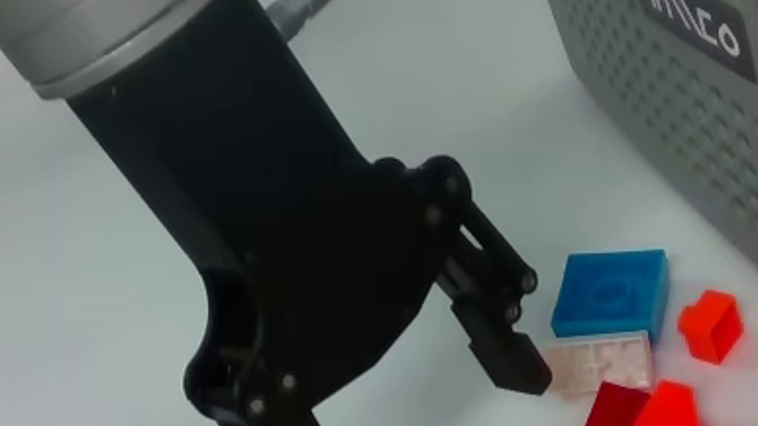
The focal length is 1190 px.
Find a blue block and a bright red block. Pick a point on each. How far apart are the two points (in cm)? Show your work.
Blue block: at (615, 293), depth ~ 37.9 cm
Bright red block: at (711, 326), depth ~ 34.8 cm
Difference in the image plane ~ 2.2 cm
Depth difference = 37.9 - 34.8 = 3.1 cm
Straight-line distance = sqrt(difference in the image plane**2 + depth difference**2) = sqrt(2.2**2 + 3.1**2) = 3.8 cm
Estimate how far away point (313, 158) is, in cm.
27.1
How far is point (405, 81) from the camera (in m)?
0.523
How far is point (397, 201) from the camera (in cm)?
28.7
